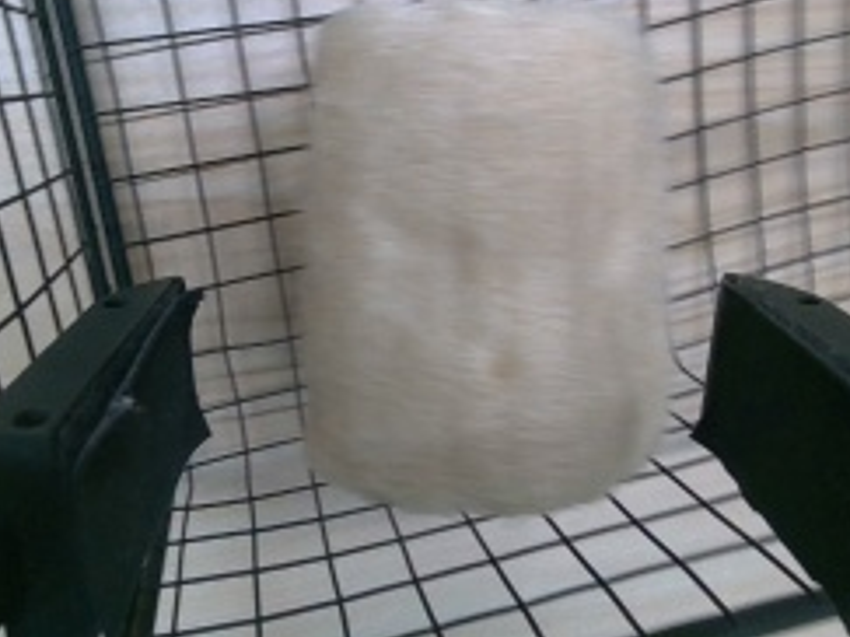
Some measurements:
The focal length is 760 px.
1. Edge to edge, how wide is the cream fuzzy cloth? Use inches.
2.2
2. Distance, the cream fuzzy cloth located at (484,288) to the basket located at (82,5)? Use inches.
3.8
